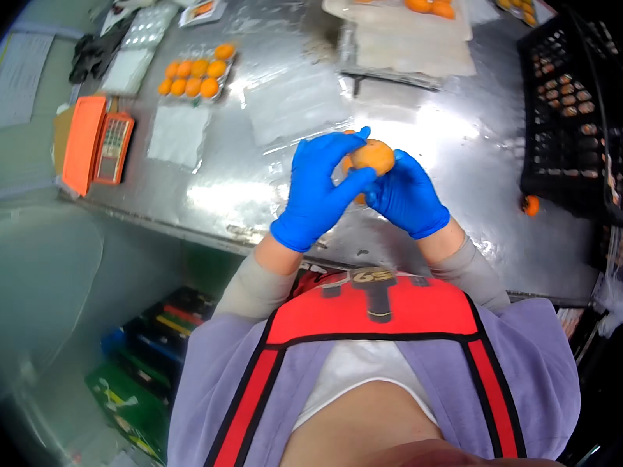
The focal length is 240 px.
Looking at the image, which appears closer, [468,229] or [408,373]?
[408,373]

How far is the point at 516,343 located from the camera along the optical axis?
0.156 metres

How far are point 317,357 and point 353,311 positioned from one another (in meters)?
0.062

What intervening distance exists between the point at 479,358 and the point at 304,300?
0.658ft

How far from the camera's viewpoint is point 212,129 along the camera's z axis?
487mm

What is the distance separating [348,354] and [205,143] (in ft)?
1.714

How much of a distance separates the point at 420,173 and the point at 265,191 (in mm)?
334

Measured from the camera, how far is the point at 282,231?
274 millimetres

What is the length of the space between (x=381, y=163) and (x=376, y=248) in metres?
0.277

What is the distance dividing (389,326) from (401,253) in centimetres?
33.3

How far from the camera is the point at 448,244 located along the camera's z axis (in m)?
0.300

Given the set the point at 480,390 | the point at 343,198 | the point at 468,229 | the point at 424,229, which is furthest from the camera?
the point at 468,229

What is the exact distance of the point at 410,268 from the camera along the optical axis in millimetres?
517

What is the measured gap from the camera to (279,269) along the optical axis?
29.3 centimetres

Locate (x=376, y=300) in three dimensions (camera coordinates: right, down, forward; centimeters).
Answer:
(6.9, 7.2, 24.3)

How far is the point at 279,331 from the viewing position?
231mm

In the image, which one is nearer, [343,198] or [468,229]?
[343,198]

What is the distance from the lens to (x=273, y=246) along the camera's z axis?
28.6cm

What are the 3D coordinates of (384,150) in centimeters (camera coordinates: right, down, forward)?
(8.7, -10.0, 26.7)

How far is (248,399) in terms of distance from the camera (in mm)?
168

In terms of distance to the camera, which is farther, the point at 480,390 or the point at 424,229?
the point at 424,229

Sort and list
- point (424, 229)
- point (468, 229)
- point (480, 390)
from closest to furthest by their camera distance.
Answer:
point (480, 390) → point (424, 229) → point (468, 229)

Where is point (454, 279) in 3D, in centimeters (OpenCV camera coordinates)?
(21.8, 7.1, 31.5)
